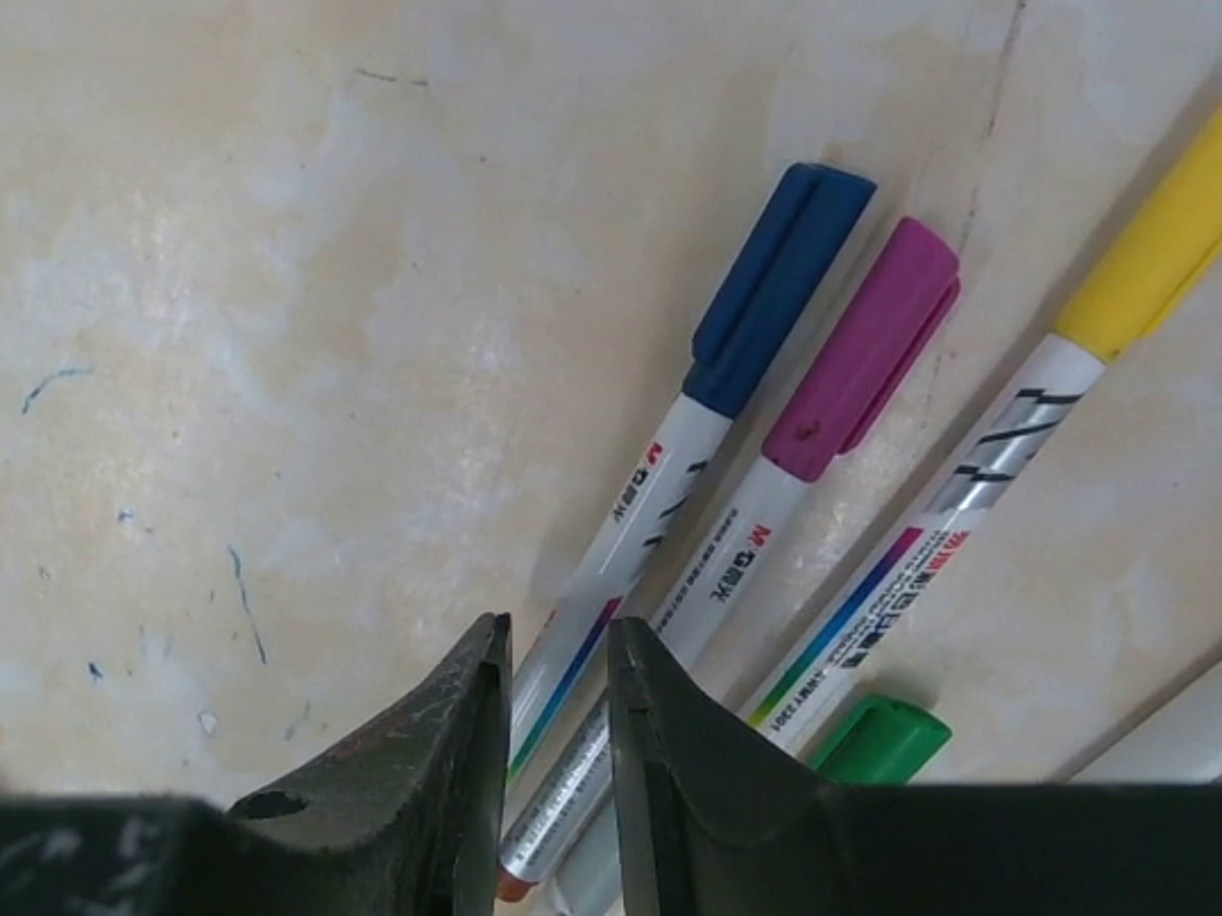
**Question:** From end to end, how long is the blue cap at pixel column 803, row 227?
**Answer:** Around 1.6 in

**Question:** Let's figure out how wide the blue cap at pixel column 803, row 227 is.
**Answer:** Around 0.5 in

**Question:** Please report the distance between the lens and the blue cap at pixel column 803, row 227.
**Answer:** Around 5.2 in

